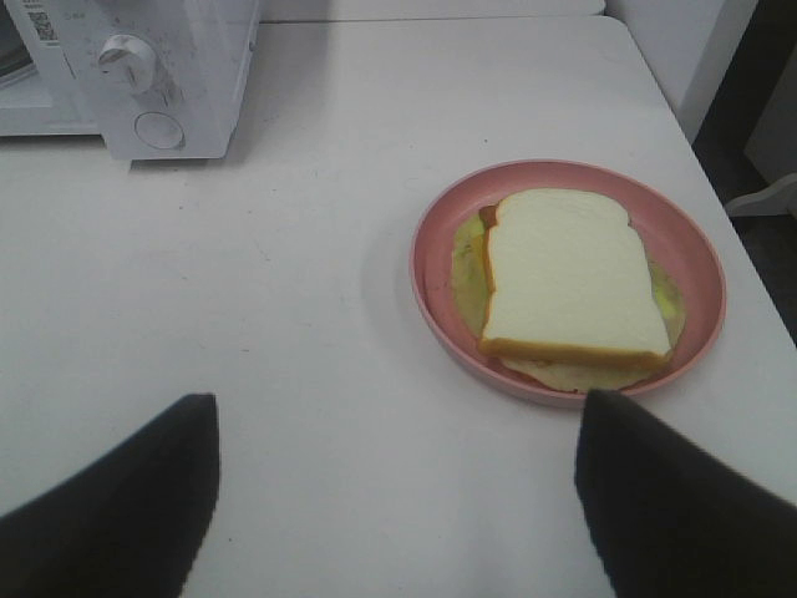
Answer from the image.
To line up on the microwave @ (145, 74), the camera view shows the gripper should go up.
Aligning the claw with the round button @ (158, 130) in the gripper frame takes 7.1 inches to the left and 0.1 inches up.
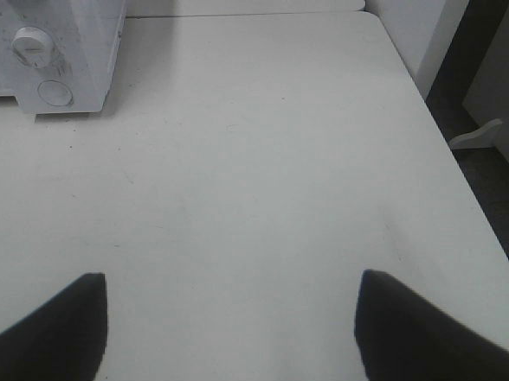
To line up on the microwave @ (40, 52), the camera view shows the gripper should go up.
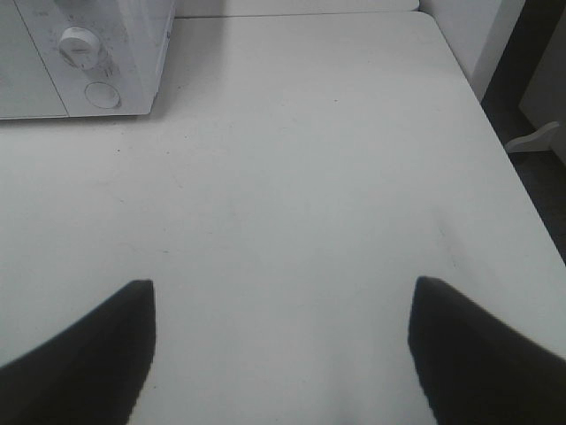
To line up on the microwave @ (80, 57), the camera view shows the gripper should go up.
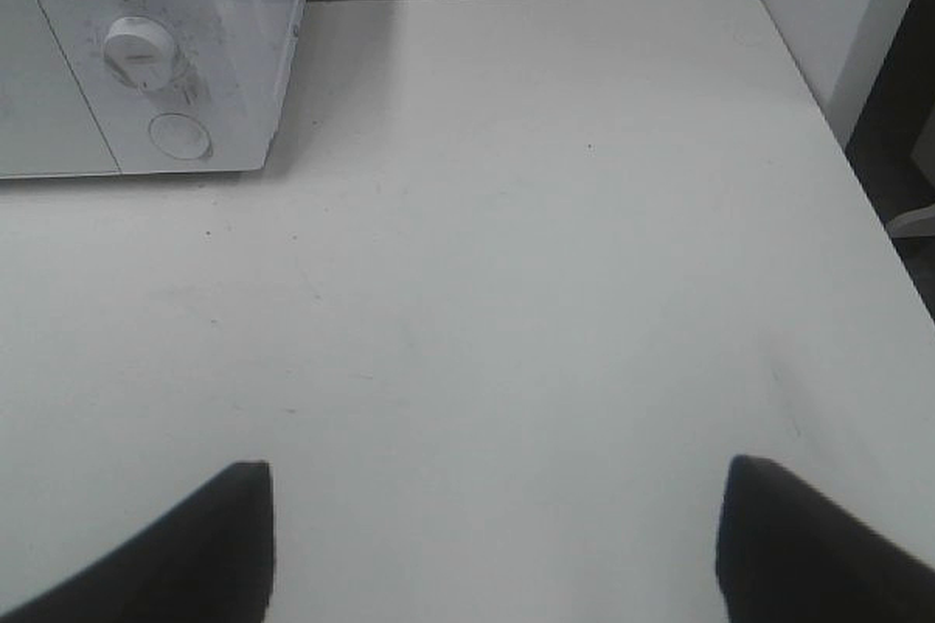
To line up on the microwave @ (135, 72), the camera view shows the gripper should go up.
